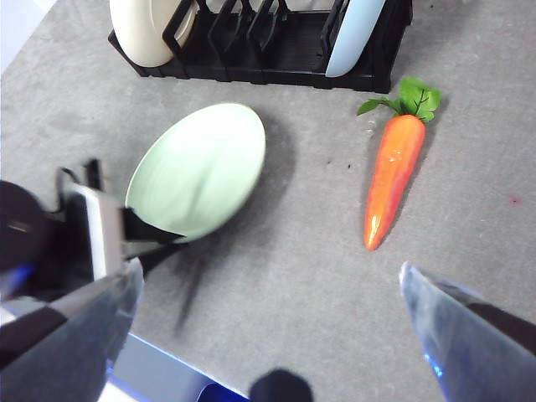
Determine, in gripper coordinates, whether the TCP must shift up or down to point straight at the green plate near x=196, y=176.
down
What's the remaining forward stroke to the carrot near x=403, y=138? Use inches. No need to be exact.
roughly 10 inches
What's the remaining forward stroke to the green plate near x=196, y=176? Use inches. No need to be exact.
roughly 14 inches
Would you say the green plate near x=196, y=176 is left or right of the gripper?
left
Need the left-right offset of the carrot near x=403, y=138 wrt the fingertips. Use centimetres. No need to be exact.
right by 13 centimetres
